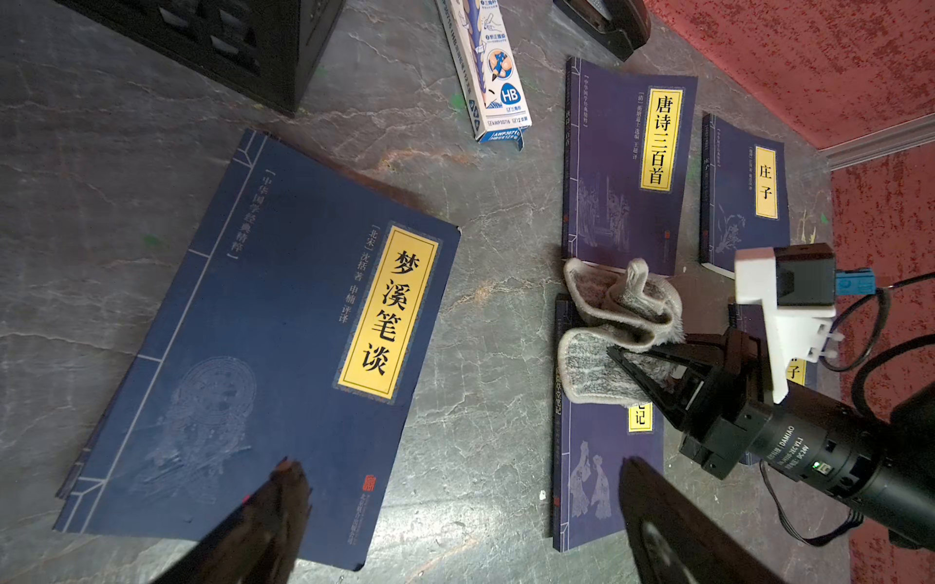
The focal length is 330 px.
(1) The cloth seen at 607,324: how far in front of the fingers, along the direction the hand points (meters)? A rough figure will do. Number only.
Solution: 0.17
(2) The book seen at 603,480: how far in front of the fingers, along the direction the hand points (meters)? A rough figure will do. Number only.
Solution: 0.12
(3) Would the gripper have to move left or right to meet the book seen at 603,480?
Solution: right
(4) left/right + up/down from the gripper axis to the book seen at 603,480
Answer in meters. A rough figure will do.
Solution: right by 0.12, down by 0.18
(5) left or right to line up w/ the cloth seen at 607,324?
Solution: right
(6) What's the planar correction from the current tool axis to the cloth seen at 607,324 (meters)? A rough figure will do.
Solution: right by 0.12, down by 0.06
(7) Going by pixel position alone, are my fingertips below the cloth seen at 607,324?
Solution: yes
